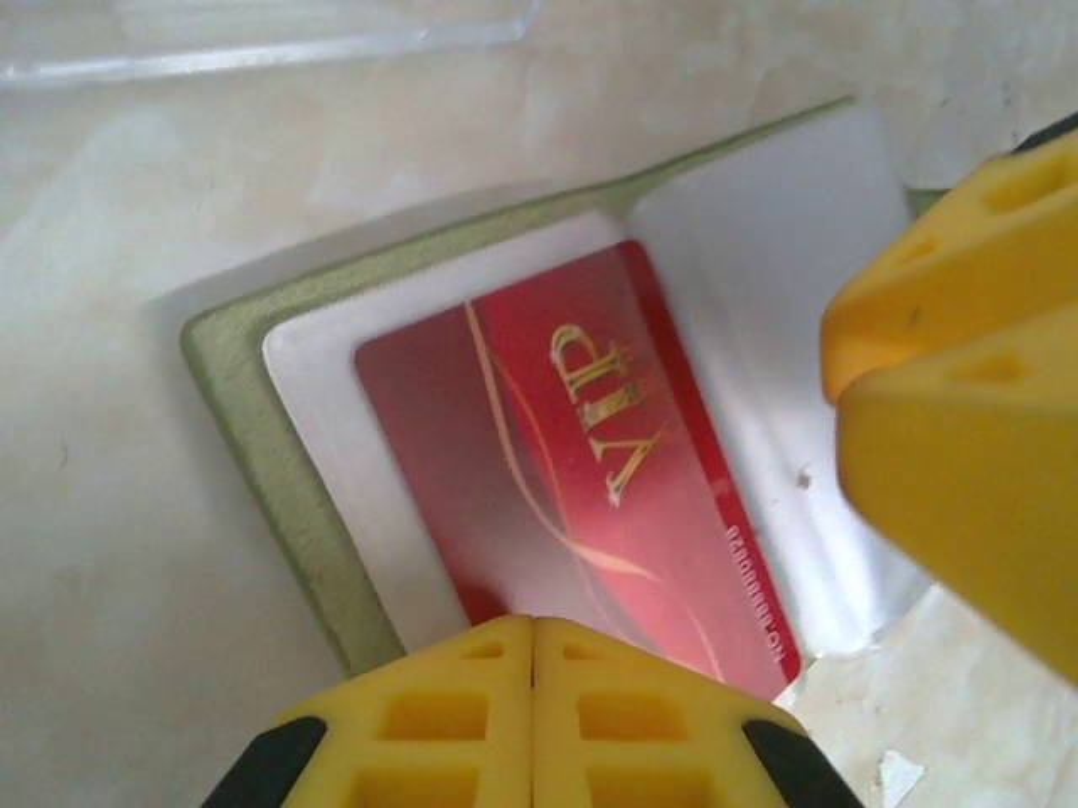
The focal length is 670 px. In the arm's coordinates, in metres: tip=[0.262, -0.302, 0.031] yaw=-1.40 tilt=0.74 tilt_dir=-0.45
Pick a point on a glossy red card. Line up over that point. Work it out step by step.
Glossy red card: pixel (556, 457)
Spot straight below the gripper: (486, 631)
Error right in the picture ≈ 0.004 m
Error up in the picture ≈ 0.028 m
Picture right, in the arm's axes = (cos(yaw), sin(yaw)) = (cos(-1.40), sin(-1.40)) = (0.170, -0.985)
Picture up, in the arm's axes = (-sin(yaw), cos(yaw)) = (0.985, 0.170)
Move = error right × picture right + error up × picture up = 0.004 × (0.170, -0.985) + 0.028 × (0.985, 0.170) = (0.028, 0.001) m
Goal = tip + move = (0.262, -0.302) + (0.028, 0.001) = (0.290, -0.301) m
Length of the move = √(0.028² + 0.001²) = 0.028 m
Lined up already (within 0.02 m)? 0.028 ≥ 0.02, so no
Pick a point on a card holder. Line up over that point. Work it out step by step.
Card holder: pixel (228, 361)
Spot straight below the gripper: (486, 631)
Error right in the picture ≈ -0.042 m
Error up in the picture ≈ 0.040 m
Picture right, in the arm's axes = (cos(yaw), sin(yaw)) = (cos(-1.40), sin(-1.40)) = (0.170, -0.985)
Picture up, in the arm's axes = (-sin(yaw), cos(yaw)) = (0.985, 0.170)
Move = error right × picture right + error up × picture up = -0.042 × (0.170, -0.985) + 0.040 × (0.985, 0.170) = (0.032, 0.048) m
Goal = tip + move = (0.262, -0.302) + (0.032, 0.048) = (0.294, -0.254) m
Length of the move = √(0.032² + 0.048²) = 0.058 m
Lined up already (within 0.02 m)? 0.058 ≥ 0.02, so no
